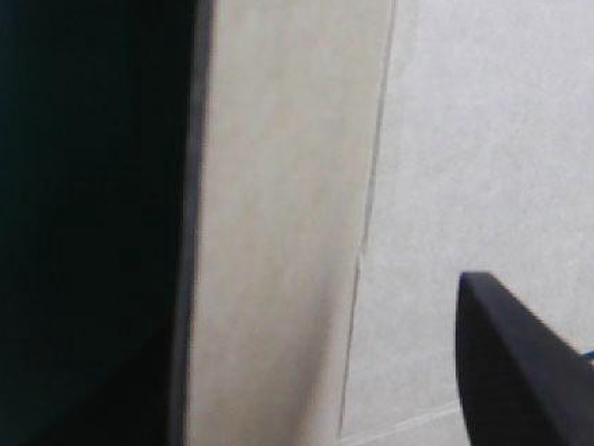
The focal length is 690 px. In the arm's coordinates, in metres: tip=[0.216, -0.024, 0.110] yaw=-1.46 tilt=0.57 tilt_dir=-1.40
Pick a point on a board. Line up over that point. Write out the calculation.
Board: pixel (566, 97)
Spot straight below the gripper: (245, 244)
Error right in the image ≈ 0.104 m
Error up in the image ≈ 0.016 m
Image right, in the arm's axes = (cos(yaw), sin(yaw)) = (cos(-1.46), sin(-1.46)) = (0.111, -0.994)
Image up, in the arm's axes = (-sin(yaw), cos(yaw)) = (0.994, 0.111)
Move = error right × image right + error up × image up = 0.104 × (0.111, -0.994) + 0.016 × (0.994, 0.111) = (0.027, -0.102) m
Goal = tip + move = (0.216, -0.024) + (0.027, -0.102) = (0.243, -0.126) m
Distance to move = √(0.027² + (-0.102)²) = 0.106 m
Lined up already (within 0.02 m)? 0.106 ≥ 0.02, so no
